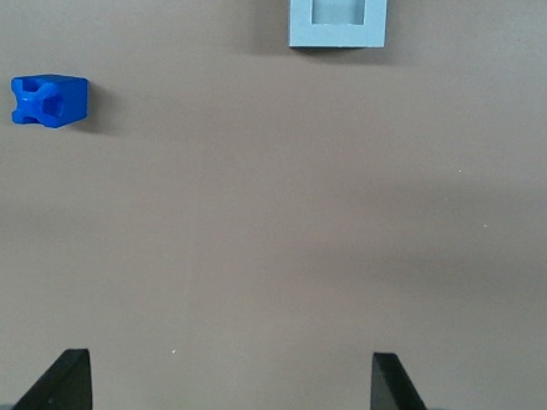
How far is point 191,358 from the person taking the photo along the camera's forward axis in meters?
0.645

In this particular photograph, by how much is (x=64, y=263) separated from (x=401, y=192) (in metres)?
0.428

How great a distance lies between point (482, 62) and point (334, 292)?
326mm

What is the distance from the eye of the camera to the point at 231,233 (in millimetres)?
593

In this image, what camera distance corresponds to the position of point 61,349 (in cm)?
63.8

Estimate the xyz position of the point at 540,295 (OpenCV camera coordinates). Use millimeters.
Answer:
(346, 118, 626)

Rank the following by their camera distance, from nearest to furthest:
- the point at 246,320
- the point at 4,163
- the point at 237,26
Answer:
1. the point at 237,26
2. the point at 4,163
3. the point at 246,320

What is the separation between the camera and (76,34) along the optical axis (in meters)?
0.520

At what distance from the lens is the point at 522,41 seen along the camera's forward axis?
531 millimetres

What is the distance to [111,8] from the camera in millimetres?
512

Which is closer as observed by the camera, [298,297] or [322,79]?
[322,79]

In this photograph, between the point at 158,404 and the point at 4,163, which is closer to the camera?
the point at 4,163

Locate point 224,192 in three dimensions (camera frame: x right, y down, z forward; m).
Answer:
(-0.059, -0.015, 0.578)

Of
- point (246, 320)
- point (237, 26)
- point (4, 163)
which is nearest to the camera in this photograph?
point (237, 26)

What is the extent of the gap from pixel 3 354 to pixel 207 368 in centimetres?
27.2

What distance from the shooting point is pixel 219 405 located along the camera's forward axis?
66.9cm

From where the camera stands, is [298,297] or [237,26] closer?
[237,26]

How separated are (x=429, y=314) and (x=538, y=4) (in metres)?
0.392

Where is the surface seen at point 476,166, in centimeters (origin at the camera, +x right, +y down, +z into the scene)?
(24.3, -4.7, 57.4)

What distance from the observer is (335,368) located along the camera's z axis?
654mm

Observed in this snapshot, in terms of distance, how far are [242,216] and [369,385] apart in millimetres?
297

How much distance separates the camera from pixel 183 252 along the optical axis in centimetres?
60.0

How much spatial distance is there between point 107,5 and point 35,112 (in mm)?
146
